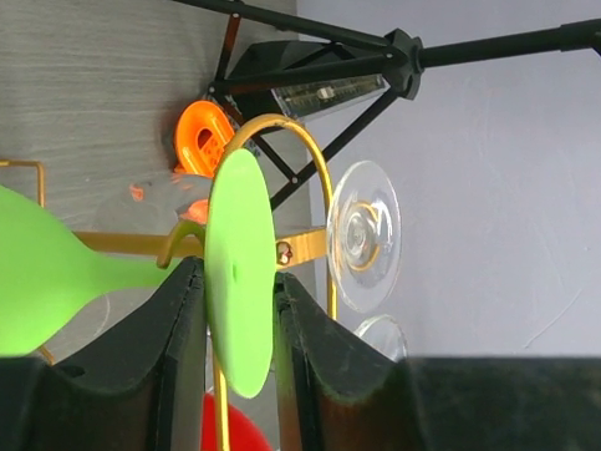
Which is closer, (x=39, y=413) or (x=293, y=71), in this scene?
(x=39, y=413)

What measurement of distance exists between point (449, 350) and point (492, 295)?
110 millimetres

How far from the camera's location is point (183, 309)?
10.2 centimetres

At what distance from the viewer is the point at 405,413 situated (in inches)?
1.40

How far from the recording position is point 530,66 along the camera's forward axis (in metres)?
0.727

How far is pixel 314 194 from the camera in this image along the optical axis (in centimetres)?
88.6

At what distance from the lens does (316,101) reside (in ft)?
2.220

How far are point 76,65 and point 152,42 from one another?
109 millimetres

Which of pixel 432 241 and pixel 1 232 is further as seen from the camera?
pixel 432 241

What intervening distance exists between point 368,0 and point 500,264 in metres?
0.439

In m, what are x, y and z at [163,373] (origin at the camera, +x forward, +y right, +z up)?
(0.071, -0.018, -0.020)

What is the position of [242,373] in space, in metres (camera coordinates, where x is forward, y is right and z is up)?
(0.136, -0.015, -0.037)

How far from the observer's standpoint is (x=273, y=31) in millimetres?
762

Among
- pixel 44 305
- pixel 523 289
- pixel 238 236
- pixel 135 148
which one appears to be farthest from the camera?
pixel 523 289

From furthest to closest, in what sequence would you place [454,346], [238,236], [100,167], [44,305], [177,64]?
[454,346], [177,64], [100,167], [44,305], [238,236]

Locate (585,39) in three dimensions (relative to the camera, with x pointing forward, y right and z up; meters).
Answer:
(0.432, 0.221, 0.145)

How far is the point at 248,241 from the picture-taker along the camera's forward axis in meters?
0.152

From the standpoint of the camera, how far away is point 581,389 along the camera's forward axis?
0.035 meters

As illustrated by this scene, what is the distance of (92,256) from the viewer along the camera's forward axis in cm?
18.4

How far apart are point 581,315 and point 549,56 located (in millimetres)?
345

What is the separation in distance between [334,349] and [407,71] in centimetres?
45.2

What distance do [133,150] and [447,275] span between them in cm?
50.3

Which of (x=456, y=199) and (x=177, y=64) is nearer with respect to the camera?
(x=177, y=64)
